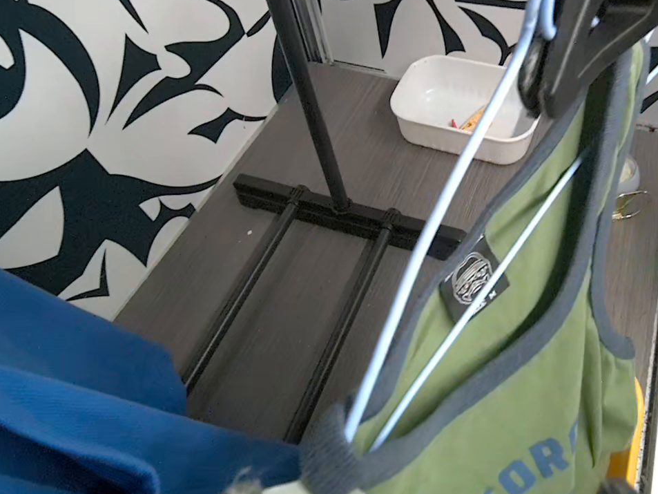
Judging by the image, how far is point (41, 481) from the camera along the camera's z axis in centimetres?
21.6

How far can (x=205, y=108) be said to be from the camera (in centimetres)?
80.1

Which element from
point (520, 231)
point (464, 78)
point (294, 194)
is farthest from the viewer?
point (464, 78)

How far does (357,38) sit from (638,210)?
0.605 m

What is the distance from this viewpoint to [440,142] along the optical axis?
0.746m

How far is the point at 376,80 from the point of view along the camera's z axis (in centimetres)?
90.6

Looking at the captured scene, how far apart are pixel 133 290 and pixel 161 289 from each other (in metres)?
0.058

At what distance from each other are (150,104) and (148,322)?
289 mm

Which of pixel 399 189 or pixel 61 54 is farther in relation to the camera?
pixel 399 189

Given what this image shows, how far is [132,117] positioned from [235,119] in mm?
196

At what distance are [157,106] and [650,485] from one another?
779 millimetres

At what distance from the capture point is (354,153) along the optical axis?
80.9 centimetres

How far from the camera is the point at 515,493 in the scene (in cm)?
21.2

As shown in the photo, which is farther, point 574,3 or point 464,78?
point 464,78

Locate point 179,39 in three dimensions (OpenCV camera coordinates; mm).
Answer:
(-209, -285, 733)

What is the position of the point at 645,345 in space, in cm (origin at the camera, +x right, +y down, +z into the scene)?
(39.5, 11.6, 51.5)

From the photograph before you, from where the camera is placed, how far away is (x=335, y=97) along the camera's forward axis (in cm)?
90.4

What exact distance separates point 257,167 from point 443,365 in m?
0.718

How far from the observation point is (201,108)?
79.4 cm

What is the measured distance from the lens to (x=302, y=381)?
0.606m

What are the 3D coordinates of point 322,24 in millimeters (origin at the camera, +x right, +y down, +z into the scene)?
(-6, -417, 946)

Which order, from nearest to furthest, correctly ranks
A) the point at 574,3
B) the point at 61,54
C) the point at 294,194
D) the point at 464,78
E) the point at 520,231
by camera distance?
the point at 574,3 < the point at 520,231 < the point at 61,54 < the point at 294,194 < the point at 464,78

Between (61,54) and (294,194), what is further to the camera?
(294,194)
